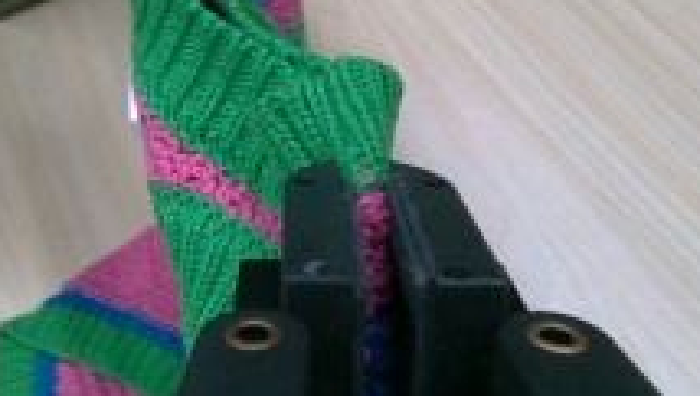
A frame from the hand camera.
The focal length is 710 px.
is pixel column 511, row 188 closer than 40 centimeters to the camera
Yep
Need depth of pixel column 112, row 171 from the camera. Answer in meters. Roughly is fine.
I'd estimate 0.29 meters.
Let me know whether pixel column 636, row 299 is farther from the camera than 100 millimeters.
Yep
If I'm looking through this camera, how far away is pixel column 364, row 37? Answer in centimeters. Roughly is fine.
Roughly 32 centimeters from the viewpoint.
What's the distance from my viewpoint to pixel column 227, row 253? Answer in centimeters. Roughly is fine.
Looks like 12 centimeters.
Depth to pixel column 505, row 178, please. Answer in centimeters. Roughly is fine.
28 centimeters, roughly.
